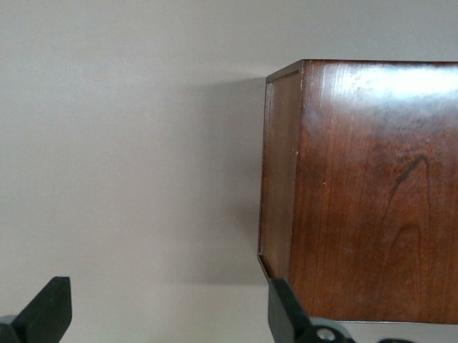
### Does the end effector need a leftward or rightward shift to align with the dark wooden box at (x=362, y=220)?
right

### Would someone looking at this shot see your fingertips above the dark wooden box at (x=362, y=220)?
no

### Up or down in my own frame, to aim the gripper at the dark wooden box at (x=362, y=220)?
down

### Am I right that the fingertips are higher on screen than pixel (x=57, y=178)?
no

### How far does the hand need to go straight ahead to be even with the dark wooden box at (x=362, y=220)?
265mm

